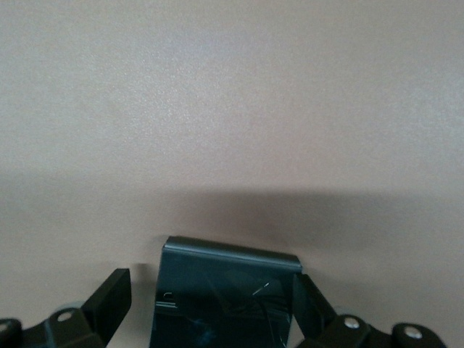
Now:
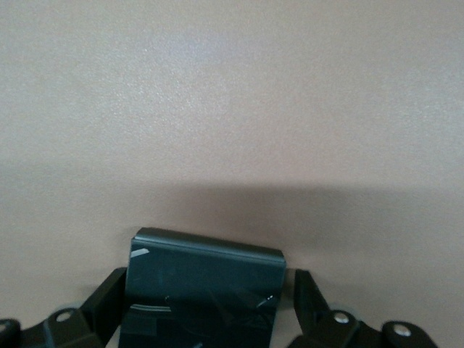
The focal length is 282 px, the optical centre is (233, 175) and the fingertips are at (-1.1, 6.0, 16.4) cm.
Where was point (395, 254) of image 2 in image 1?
[397, 255]
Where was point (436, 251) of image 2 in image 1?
[437, 253]
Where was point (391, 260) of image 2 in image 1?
[393, 261]
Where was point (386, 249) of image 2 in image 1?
[388, 250]
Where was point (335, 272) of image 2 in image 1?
[342, 272]
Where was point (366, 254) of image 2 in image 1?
[370, 255]
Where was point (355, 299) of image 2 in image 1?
[361, 298]
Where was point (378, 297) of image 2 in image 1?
[383, 296]
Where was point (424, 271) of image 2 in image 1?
[425, 272]
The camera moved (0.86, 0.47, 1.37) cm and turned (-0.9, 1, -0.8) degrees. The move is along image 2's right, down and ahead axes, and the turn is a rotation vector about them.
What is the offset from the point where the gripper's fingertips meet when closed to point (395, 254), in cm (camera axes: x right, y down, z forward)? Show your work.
Same point in image 1: (397, 255)
Lens distortion: small
Without the rotation = (397, 255) rotated by (0.9, -1, 0.8) degrees = (389, 252)
Parallax in x = 389 - 395 = -6 px, too small to triangulate
Estimated depth: about 14.4 cm
Right of the camera = (x - centre x) * depth / focal length = (395 - 233) * 14.4 / 282 = 8.3 cm
Down from the camera = (y - centre y) * depth / focal length = (254 - 175) * 14.4 / 282 = 4.0 cm
Offset = (right, down, depth) - fingertips = (8.3, 4.0, 14.4) - (-1.1, 6.0, 16.4) = (9.4, -2.0, -2.0) cm
Would the fingertips close on that exact spot? no
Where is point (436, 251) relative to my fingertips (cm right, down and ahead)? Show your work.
Same point in image 1: (437, 253)
Lens distortion: small
Without the rotation = (437, 253) rotated by (0.9, -1, 0.8) degrees = (428, 250)
Parallax in x = 428 - 436 = -8 px, too small to triangulate
Estimated depth: about 14.4 cm
Right of the camera: about 10.5 cm
Down from the camera: about 4.0 cm
Offset = (right, down, depth) - fingertips = (10.5, 4.0, 14.4) - (-1.1, 6.0, 16.4) = (11.6, -2.0, -2.0) cm
Would the fingertips close on that exact spot? no
